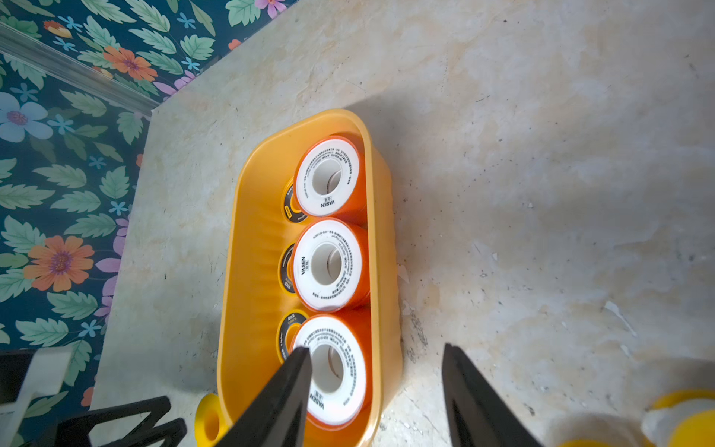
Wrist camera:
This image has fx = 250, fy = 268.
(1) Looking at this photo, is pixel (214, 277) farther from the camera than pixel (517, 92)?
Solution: Yes
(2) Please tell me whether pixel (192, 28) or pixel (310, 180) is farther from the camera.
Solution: pixel (192, 28)
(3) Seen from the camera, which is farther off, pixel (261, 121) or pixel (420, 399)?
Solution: pixel (261, 121)
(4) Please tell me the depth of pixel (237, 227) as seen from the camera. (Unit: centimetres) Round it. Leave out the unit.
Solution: 25
